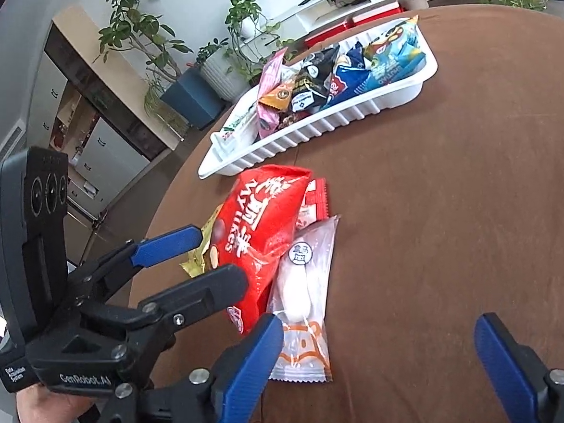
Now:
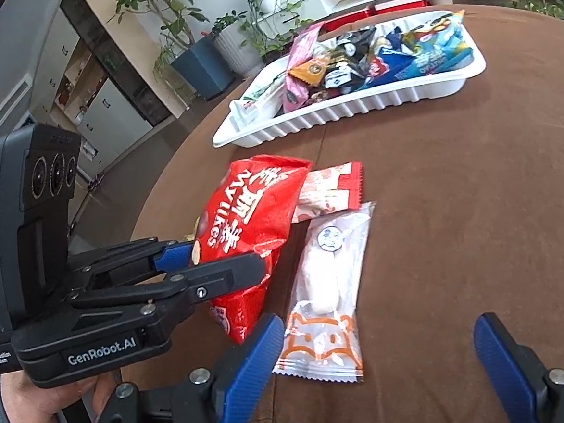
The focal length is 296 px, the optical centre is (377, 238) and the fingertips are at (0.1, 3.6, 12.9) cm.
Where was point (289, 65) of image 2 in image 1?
[259, 94]
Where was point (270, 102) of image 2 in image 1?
[246, 130]
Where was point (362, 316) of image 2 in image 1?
[331, 321]
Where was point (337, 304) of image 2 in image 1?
[309, 312]
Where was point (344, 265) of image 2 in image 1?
[313, 276]
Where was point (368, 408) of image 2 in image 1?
[340, 405]
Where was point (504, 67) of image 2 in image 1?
[461, 65]
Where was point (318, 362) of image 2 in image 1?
[292, 365]
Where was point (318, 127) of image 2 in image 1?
[291, 149]
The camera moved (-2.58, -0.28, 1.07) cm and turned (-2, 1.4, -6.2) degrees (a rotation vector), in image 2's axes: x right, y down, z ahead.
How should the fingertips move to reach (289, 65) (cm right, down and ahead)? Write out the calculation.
In image 1: (259, 94)
Lens distortion: too large to triangulate
Estimated depth ≈ 25.0 cm
Right of the camera ≈ -8.8 cm
Down from the camera ≈ -17.4 cm
From the fingertips = (right, down, depth) - fingertips = (-8.8, -17.4, 25.0) - (0.1, 3.6, 12.9) = (-8.9, -21.0, 12.1) cm
If I closed now, would that point be between the fingertips? no
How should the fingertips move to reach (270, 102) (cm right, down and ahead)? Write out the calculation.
In image 1: (246, 130)
Lens distortion: too large to triangulate
Estimated depth ≈ 27.5 cm
Right of the camera ≈ -11.4 cm
Down from the camera ≈ -14.5 cm
From the fingertips = (right, down, depth) - fingertips = (-11.4, -14.5, 27.5) - (0.1, 3.6, 12.9) = (-11.5, -18.1, 14.6) cm
If I closed now, would that point be between the fingertips? no
